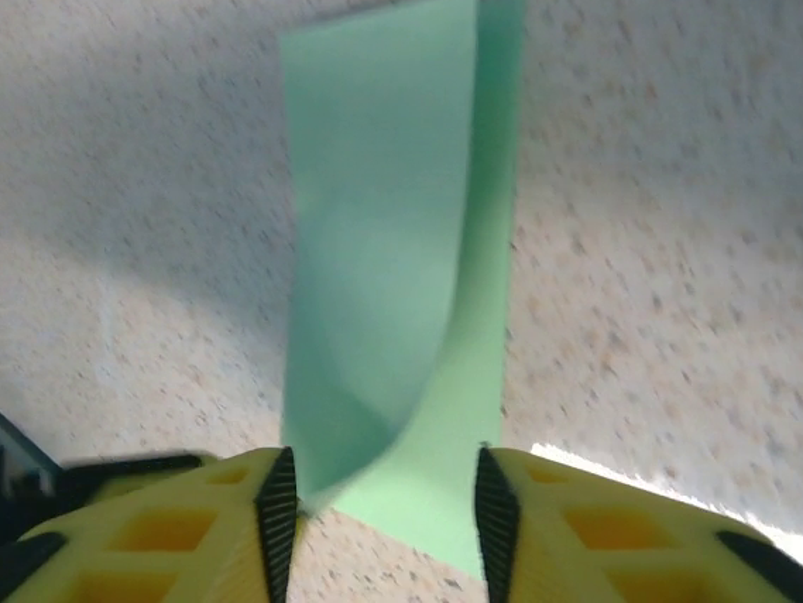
Query: What is the length of the pale mint-green paper sheet at its widest or tallest, whichever is longer?
1. 9 cm
2. 14 cm
3. 20 cm
Result: 3.
Query: Guess how far the pale mint-green paper sheet is from the lens.
1. 43 cm
2. 20 cm
3. 9 cm
Result: 2.
